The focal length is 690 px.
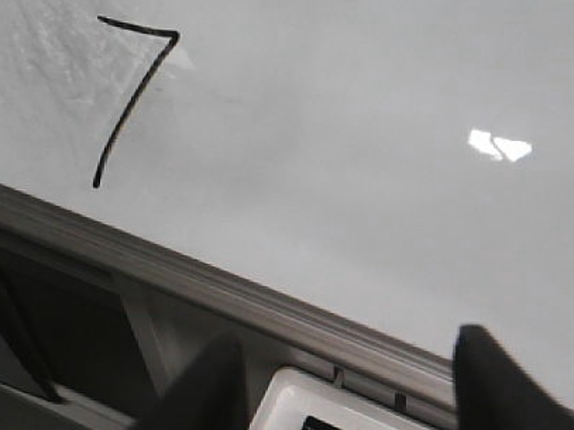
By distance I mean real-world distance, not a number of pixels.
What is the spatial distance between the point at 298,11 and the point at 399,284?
4.76 inches

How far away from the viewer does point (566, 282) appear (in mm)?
260

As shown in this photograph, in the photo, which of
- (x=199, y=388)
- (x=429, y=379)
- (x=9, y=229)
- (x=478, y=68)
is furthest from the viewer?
(x=9, y=229)

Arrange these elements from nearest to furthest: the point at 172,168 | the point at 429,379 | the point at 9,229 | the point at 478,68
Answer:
1. the point at 478,68
2. the point at 429,379
3. the point at 172,168
4. the point at 9,229

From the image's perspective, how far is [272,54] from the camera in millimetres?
292

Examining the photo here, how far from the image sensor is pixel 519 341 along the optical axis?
0.887 ft

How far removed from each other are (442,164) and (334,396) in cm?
21.2

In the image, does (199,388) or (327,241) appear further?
(327,241)

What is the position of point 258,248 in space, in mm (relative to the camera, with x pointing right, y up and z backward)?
(-12, -15, -309)

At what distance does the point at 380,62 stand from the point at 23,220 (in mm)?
192

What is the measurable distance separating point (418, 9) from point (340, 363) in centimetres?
15.0

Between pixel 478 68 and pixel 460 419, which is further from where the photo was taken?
pixel 478 68

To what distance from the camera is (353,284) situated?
29.4 cm

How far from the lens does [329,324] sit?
29.9cm

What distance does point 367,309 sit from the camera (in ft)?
0.96

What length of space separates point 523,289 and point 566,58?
0.296ft

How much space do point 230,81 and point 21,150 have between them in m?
0.12

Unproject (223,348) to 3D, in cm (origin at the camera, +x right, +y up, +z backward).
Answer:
(-0.9, -2.0, -10.5)

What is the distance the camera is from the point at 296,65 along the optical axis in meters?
0.29

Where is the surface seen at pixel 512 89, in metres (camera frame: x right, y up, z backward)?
(0.086, 0.048, -0.257)

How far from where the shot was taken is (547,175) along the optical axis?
0.26 metres

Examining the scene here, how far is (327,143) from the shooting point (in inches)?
11.38

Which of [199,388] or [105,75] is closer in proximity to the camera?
[199,388]
